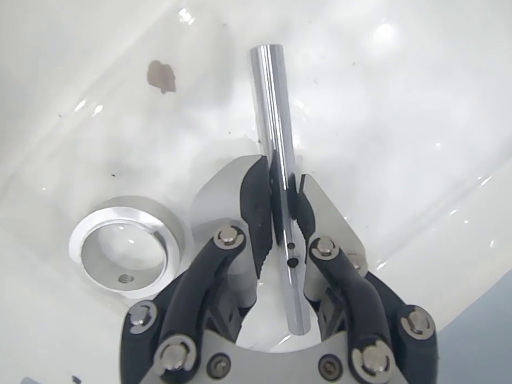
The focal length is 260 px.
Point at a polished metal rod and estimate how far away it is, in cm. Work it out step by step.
Location: (269, 99)
Edge pixels: (264, 44), (298, 335)
Apparent size = sqrt((298 - 264)^2 + (335 - 44)^2) = 293 px
True size: about 15.2 cm
Distance = focal length * true size / apparent size = 260 * 15.2 / 293 = 13.5 cm
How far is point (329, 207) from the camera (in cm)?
11.1
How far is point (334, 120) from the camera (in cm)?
13.5
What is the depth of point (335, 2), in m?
0.118
